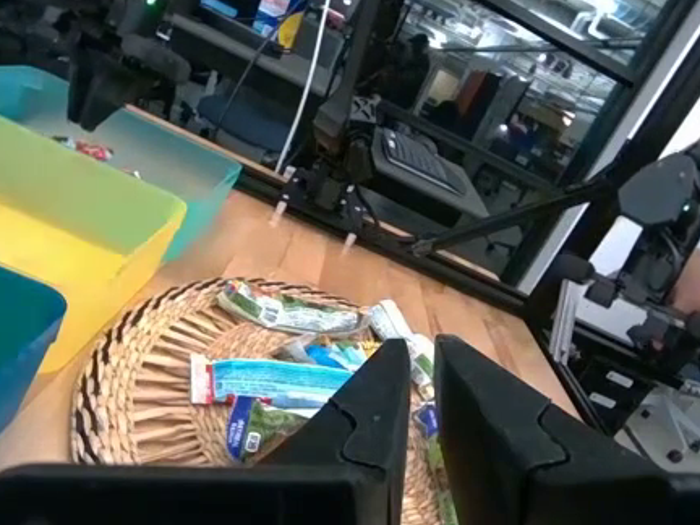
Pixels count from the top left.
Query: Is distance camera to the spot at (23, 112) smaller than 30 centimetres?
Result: No
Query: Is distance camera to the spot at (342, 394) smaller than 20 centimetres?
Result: Yes
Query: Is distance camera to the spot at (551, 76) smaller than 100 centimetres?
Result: No
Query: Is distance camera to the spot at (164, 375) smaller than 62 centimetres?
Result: Yes
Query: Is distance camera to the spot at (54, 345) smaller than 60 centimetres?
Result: Yes
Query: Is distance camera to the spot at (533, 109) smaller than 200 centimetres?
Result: No
